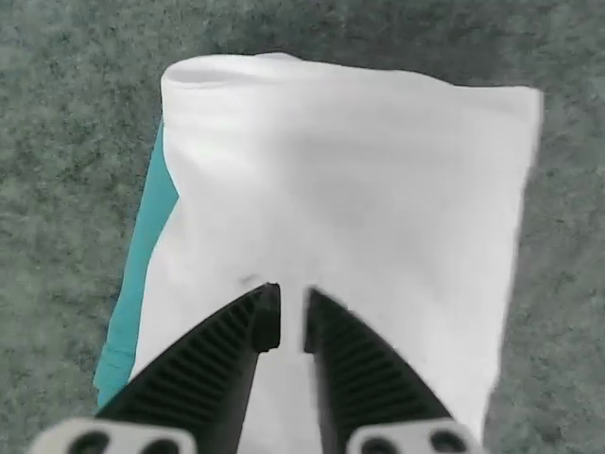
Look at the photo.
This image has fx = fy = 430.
Camera distance of the teal shirt at 143,255 (centimetres)? Reply in plain English.
The distance from the camera to the teal shirt at 143,255 is 19cm.

The point at 122,45 — depth (centimetres)? Reply in plain English.
The estimated depth of the point at 122,45 from the camera is 22cm.

I want to know how far the point at 509,61 is from the camera. Answer in centimetres. Reply in plain English.
The camera sees the point at 509,61 at a depth of 24cm.

